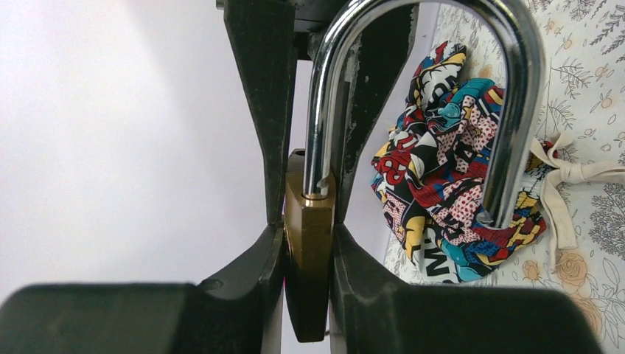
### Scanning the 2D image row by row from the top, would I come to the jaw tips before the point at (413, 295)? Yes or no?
yes

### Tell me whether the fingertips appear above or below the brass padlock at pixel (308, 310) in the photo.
above

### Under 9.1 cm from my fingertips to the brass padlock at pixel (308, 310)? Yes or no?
yes

